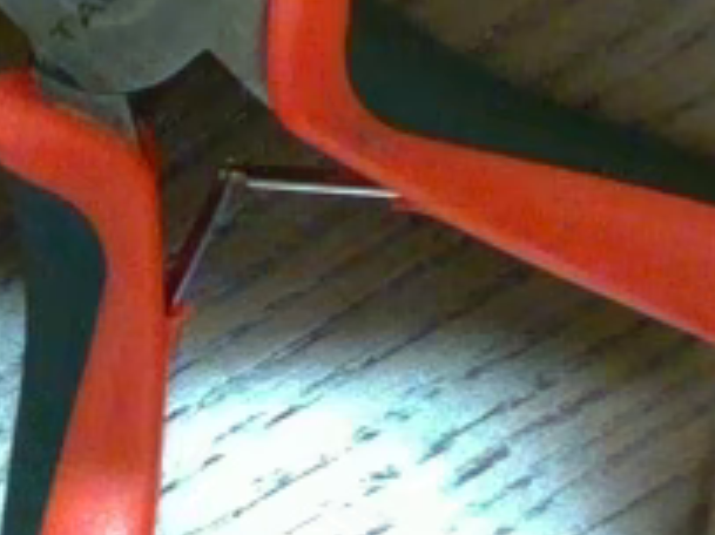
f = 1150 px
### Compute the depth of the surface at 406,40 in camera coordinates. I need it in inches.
3.0 in

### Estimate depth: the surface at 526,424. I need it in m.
0.096 m

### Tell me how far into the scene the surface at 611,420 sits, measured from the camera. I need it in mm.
97 mm

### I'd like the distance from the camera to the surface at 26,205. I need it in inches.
2.8 in

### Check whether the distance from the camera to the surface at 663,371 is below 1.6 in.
No

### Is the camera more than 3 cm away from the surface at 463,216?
Yes

